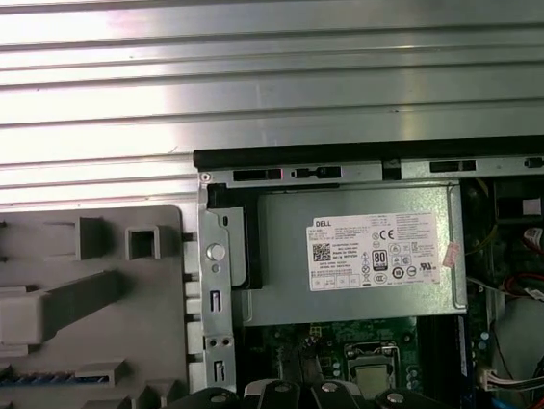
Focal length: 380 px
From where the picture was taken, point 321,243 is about 222 millimeters away.
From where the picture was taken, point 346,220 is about 223 millimeters away.
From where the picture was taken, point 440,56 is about 392 millimeters away.
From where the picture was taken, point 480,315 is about 361 millimeters away.
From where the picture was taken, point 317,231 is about 223 millimeters away.
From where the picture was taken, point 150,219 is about 373 millimeters away.
